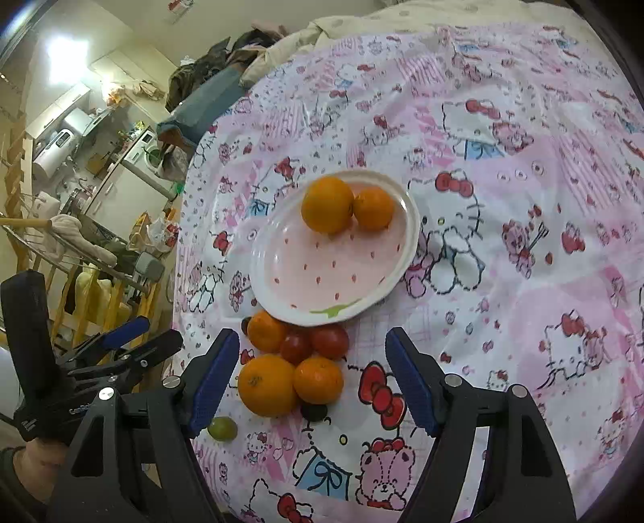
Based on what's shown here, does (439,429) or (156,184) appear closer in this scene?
(439,429)

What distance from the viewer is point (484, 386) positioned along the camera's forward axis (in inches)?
5.01

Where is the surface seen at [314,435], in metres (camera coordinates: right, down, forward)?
(0.002, 0.147, 0.184)

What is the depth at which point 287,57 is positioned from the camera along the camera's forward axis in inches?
25.40

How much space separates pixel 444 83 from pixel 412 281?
0.355 meters

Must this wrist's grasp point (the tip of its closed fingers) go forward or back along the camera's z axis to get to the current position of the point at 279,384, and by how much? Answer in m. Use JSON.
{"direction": "forward", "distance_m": 0.068}

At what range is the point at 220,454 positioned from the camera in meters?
0.208

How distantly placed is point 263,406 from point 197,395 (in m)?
0.145

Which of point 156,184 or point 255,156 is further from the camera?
point 156,184

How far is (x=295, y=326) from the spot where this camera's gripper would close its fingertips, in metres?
0.110

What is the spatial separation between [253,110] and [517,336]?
63.7cm

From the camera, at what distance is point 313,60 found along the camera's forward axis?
0.520 meters

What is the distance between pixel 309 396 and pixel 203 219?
0.404 m

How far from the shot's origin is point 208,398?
75mm

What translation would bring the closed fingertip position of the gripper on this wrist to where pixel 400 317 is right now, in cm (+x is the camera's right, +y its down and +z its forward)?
(7.2, 0.4, 6.5)

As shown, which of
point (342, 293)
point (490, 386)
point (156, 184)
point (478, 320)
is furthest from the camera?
point (156, 184)

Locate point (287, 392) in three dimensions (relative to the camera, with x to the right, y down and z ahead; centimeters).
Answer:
(-2.2, 10.8, 19.7)

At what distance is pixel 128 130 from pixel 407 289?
3318 mm

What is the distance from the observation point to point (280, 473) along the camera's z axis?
17.1 cm

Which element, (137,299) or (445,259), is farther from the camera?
(137,299)

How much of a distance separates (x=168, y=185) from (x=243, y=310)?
2743 mm

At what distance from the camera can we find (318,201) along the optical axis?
25.6cm

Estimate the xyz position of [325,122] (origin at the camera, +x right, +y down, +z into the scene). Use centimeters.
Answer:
(2.4, -27.2, 40.8)

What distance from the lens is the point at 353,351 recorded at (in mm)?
209

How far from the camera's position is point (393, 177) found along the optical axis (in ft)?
0.881

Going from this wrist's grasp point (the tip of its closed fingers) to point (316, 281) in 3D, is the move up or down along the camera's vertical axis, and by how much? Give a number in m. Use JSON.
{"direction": "up", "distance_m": 0.022}

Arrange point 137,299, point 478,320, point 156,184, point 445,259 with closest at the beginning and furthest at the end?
point 478,320 < point 445,259 < point 137,299 < point 156,184
